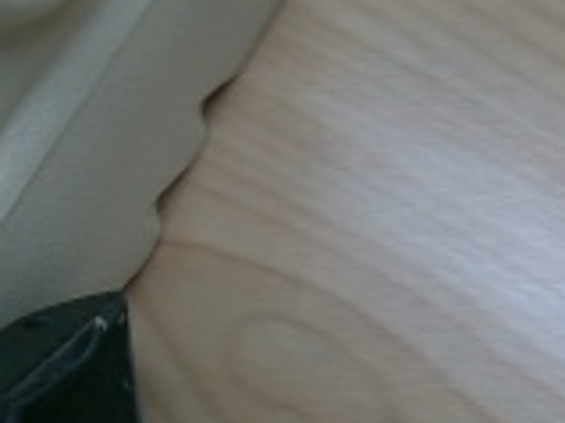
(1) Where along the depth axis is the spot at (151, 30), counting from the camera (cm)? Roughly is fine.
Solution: approx. 10 cm
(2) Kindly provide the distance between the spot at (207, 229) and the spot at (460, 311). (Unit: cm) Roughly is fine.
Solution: approx. 4 cm
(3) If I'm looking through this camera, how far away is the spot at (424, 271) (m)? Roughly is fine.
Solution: approx. 0.11 m
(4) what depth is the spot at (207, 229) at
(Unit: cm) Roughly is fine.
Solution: approx. 12 cm
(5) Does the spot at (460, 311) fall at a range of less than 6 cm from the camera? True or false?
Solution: false
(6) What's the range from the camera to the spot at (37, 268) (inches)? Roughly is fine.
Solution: approx. 4 in
